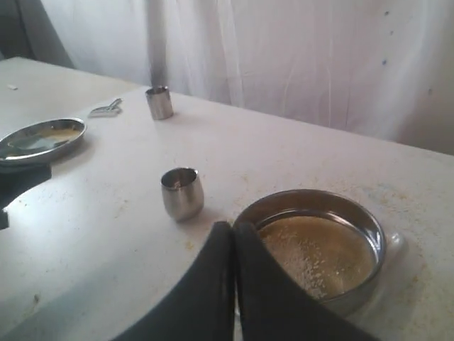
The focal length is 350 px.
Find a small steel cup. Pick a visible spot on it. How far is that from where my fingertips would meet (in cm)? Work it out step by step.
Where the fingertips would meet: at (230, 255), depth ≈ 12.0 cm
Small steel cup: at (180, 184), depth ≈ 61.6 cm
Forward = object depth − fingertip depth = 61.6 − 12.0 = 49.6 cm
Right of the fingertips ≈ -8.2 cm
Down from the fingertips ≈ 1.5 cm
Straight-line distance = √(forward² + right² + down²) = √(49.6² + (-8.2)² + 1.5²) = 50.3 cm
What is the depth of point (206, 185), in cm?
69.4
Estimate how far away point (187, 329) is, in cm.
6.2
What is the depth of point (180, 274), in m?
0.506
